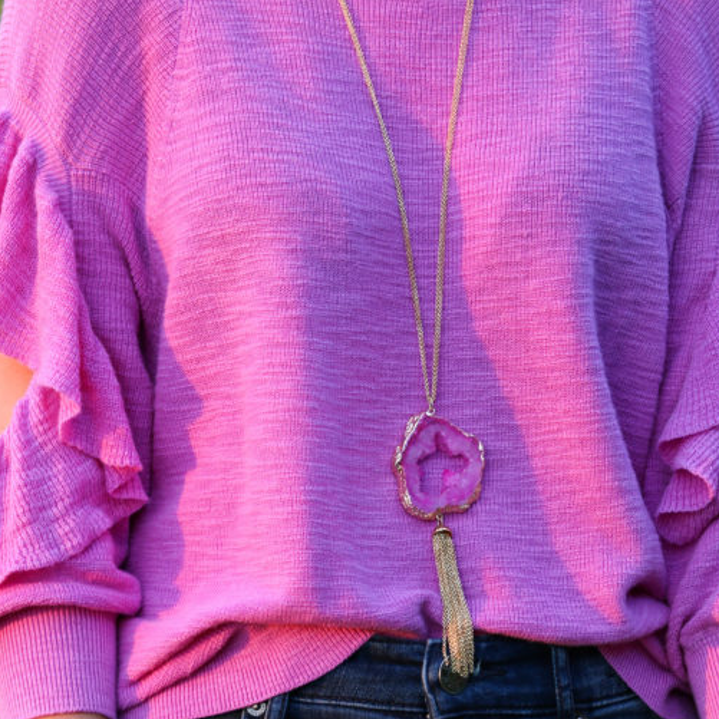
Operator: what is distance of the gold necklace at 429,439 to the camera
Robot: 1.30 m
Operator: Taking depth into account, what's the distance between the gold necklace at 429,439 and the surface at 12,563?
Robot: 0.22 m
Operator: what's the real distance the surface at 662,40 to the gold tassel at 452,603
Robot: 0.32 m
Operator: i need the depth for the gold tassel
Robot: 1.27 m
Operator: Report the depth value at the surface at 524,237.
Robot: 1.30 m
